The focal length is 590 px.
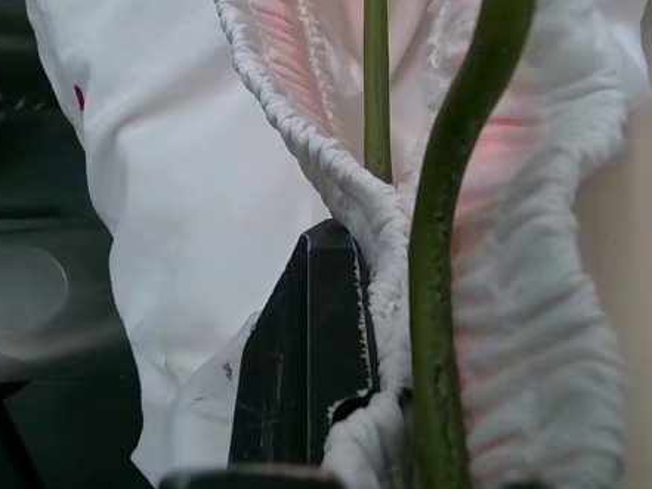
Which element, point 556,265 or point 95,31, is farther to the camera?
point 95,31

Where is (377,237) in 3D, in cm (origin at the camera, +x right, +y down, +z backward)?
(0.7, -0.1, -7.7)

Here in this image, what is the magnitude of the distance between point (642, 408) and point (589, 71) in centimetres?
15.9

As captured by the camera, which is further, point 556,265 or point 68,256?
point 68,256

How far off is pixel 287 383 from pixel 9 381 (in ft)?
1.164

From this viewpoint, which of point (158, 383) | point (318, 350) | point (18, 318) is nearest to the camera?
point (318, 350)

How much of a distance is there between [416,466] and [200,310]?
152mm

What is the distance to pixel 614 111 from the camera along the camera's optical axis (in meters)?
0.085

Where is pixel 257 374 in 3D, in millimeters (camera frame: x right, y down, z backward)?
(-8, 15, -70)

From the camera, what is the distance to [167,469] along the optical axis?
151 mm

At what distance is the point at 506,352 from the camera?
7.5 cm

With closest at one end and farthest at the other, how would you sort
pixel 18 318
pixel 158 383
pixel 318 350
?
pixel 318 350
pixel 158 383
pixel 18 318

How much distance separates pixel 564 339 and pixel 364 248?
2.8cm

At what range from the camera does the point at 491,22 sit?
0.071 meters

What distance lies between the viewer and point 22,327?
0.347 m

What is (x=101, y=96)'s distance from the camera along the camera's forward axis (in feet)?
0.761

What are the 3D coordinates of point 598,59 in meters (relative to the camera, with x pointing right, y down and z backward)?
(0.041, -0.028, -0.086)

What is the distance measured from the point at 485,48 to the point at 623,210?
16.6 centimetres

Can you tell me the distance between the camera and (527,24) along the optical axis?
0.071m

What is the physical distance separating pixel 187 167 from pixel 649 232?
0.566ft

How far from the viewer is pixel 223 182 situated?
218 millimetres

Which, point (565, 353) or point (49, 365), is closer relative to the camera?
point (565, 353)

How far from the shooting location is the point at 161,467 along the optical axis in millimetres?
158
